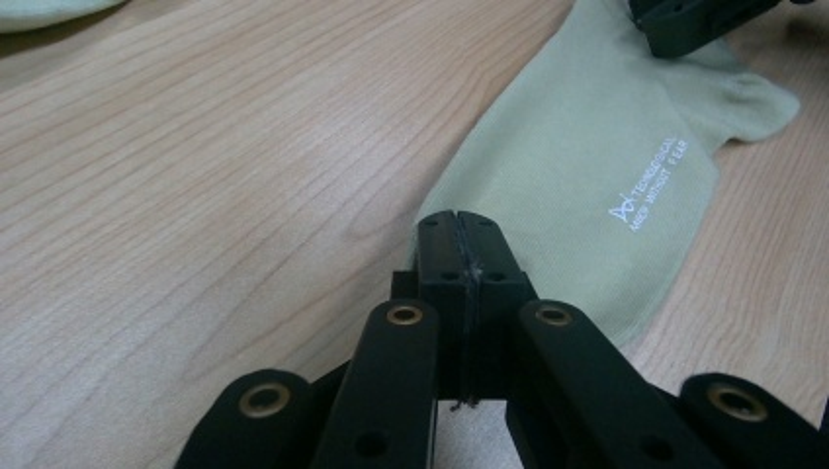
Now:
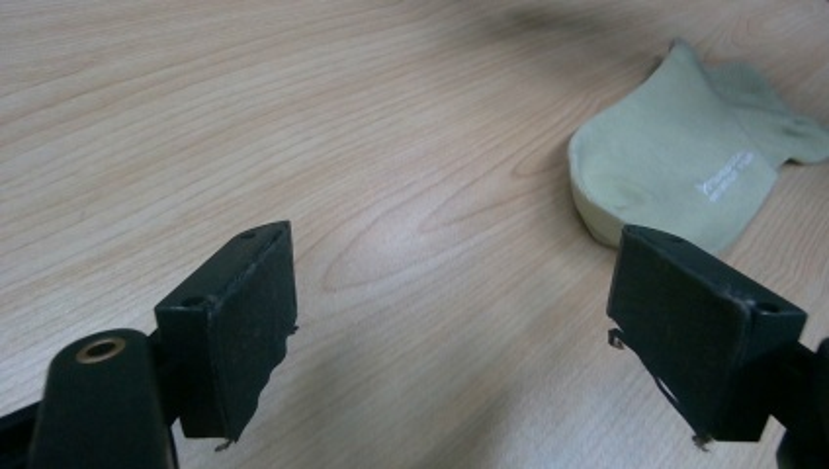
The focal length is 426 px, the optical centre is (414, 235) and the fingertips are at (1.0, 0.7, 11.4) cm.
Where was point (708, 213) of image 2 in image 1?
[631, 252]
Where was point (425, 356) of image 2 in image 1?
out of view
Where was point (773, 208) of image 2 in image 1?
[717, 218]
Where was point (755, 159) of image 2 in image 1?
[690, 147]
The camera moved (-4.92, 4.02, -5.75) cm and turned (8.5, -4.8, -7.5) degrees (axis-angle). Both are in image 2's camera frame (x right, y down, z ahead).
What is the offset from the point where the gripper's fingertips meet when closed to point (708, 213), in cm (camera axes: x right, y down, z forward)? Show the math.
Match in image 1: (631, 252)
Lens distortion: small
With the camera's turn undone = (631, 252) rotated by (-8.5, 4.8, 7.5) degrees = (675, 351)
Disparity in y = 351 - 213 = 138 px
Pixels from centre = 351 - 235 = 116 px
Depth = (focal length × move down - pixels from centre × move ahead) / disparity = (426 × 4.02 - 116 × (-5.75)) / 138 = (1712.52 - (-667)) / 138 = 2379.52 / 138 = 17.2 cm
Right of the camera = (x - centre x) × depth / focal length = (708 - 414) × 17.2 / 426 = 11.9 cm
Down from the camera = (y - centre y) × depth / focal length = (213 - 235) × 17.2 / 426 = -0.9 cm
Offset = (right, down, depth) - fingertips = (11.9, -0.9, 17.2) - (1.0, 0.7, 11.4) = (10.9, -1.6, 5.8) cm
Between the fingers? no
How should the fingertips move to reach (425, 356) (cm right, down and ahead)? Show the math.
Match in image 1: out of view, so can't triangulate
Depth ≈ 12.2 cm
Right of the camera = (x - centre x) × depth / focal length = (425 - 414) × 12.2 / 426 = 0.3 cm
Down from the camera = (y - centre y) × depth / focal length = (356 - 235) × 12.2 / 426 = 3.5 cm
Offset = (right, down, depth) - fingertips = (0.3, 3.5, 12.2) - (1.0, 0.7, 11.4) = (-0.7, 2.8, 0.8) cm
Between the fingers? no
